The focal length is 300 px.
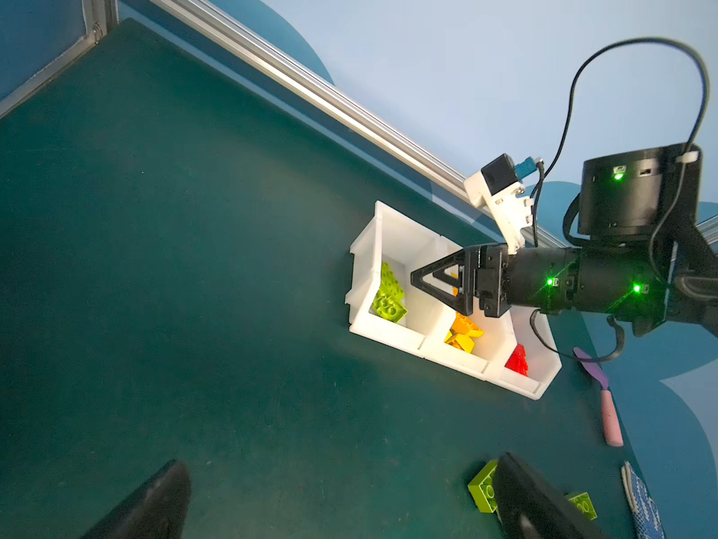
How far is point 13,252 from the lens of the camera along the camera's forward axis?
247 millimetres

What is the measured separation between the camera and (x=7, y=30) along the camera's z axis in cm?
32.7

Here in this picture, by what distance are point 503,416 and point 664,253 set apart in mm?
332

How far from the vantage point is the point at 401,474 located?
1.109ft

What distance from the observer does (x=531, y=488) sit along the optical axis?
0.248 ft

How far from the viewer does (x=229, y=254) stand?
1.175ft

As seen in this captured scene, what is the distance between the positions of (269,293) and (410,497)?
0.275 meters

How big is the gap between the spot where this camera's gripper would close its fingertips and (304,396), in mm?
250

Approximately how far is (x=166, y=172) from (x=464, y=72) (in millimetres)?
478

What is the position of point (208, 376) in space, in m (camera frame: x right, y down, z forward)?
(-0.150, 0.099, 0.280)

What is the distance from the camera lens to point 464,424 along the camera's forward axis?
1.396ft

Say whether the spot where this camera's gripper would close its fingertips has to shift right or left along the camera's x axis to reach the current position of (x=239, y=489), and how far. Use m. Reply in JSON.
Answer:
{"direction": "left", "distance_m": 0.100}

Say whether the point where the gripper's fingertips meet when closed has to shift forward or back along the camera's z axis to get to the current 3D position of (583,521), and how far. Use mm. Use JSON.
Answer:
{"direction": "back", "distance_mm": 23}

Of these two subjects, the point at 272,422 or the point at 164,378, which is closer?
the point at 164,378

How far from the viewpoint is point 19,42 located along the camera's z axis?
33.8 centimetres

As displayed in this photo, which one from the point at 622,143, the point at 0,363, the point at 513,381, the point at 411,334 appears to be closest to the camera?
the point at 0,363

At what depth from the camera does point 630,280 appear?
24.7cm

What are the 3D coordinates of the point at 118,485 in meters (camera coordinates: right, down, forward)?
(-0.188, 0.157, 0.209)

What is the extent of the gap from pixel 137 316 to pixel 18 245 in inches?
4.49

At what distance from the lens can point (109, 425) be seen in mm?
224

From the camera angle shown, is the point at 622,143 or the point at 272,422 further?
the point at 622,143

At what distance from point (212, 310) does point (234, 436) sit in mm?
123

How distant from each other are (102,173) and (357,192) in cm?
36.4

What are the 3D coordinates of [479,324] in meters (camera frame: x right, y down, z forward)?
(0.189, 0.085, 0.492)

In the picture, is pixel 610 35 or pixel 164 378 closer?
pixel 164 378

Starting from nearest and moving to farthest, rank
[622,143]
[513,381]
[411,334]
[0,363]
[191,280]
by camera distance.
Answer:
1. [0,363]
2. [191,280]
3. [411,334]
4. [513,381]
5. [622,143]

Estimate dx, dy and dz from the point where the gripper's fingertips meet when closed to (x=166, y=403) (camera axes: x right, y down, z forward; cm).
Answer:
(-16.7, 5.4, 16.3)
